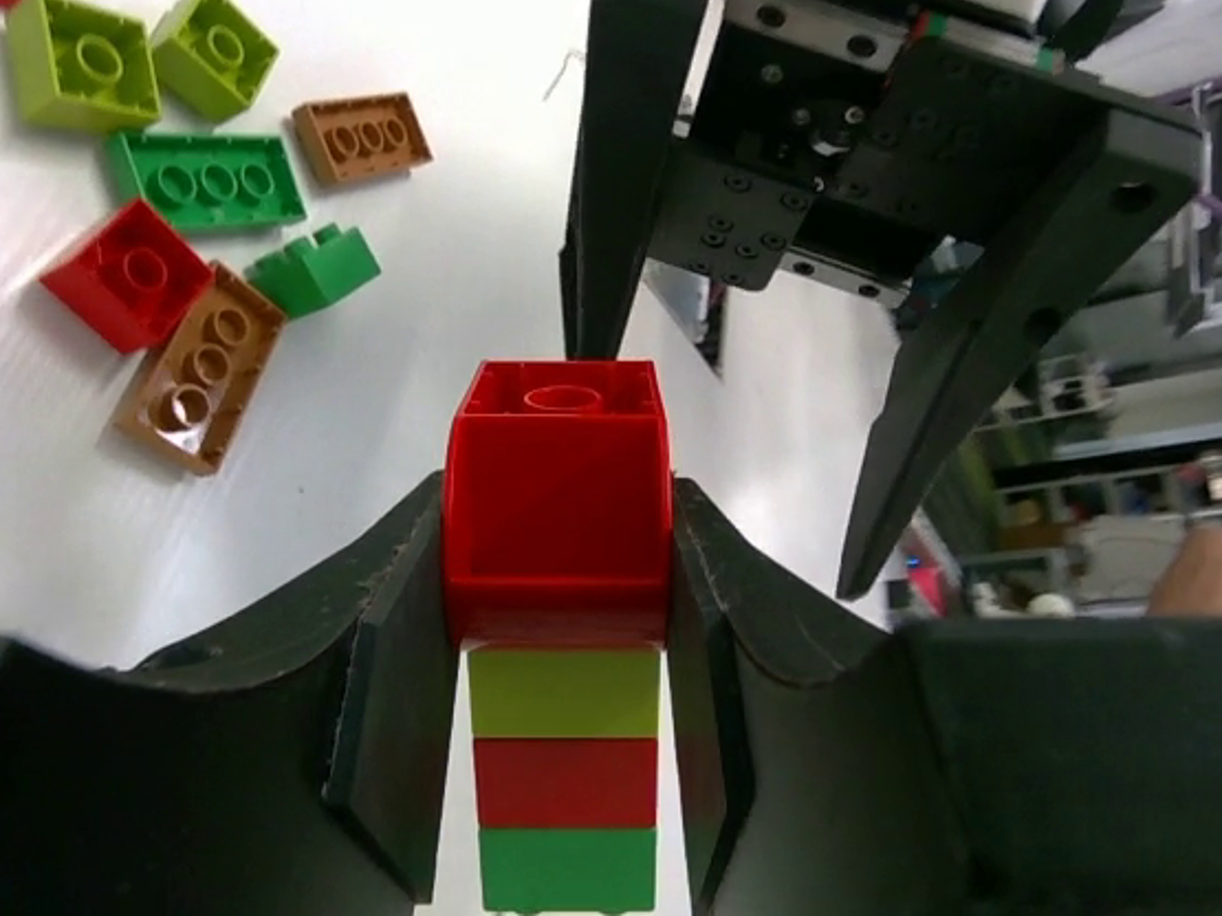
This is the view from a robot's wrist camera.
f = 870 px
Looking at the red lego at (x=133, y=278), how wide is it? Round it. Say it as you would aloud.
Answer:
three centimetres
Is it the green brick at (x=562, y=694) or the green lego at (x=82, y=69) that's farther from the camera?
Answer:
the green lego
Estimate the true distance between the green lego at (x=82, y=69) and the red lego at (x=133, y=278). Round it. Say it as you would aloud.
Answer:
six centimetres
